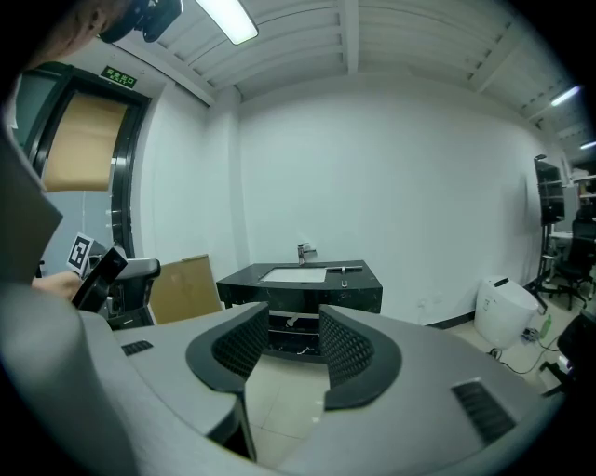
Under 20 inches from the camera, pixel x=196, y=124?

No

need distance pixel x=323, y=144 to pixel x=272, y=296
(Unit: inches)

47.9 inches

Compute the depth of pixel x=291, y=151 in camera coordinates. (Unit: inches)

44.8 inches

